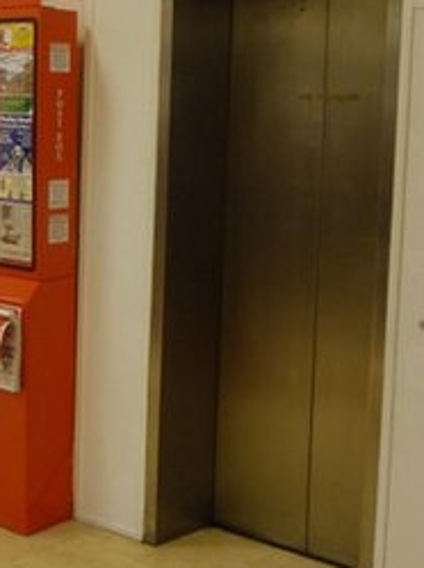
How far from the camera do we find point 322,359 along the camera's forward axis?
13.5 feet

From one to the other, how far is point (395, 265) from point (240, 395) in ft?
3.58

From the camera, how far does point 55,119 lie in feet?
13.3

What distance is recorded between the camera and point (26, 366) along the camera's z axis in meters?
4.06

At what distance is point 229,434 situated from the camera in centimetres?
439

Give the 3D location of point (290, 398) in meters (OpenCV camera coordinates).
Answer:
(0.29, 0.43, 4.21)

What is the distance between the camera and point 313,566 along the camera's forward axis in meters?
4.11

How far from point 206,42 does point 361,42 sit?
57 cm

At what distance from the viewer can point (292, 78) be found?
407cm

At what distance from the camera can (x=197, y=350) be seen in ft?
14.0

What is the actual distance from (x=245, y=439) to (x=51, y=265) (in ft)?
3.34

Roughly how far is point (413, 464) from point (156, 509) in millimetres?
1100

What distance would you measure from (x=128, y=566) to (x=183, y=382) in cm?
71

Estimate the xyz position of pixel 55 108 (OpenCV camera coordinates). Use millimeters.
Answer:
(-582, -656, 4029)

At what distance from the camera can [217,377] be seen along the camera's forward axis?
14.4 ft

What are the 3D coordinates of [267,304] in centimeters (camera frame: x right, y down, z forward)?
(21, 8, 424)

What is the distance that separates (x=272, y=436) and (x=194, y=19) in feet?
5.27

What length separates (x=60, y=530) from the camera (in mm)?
4282
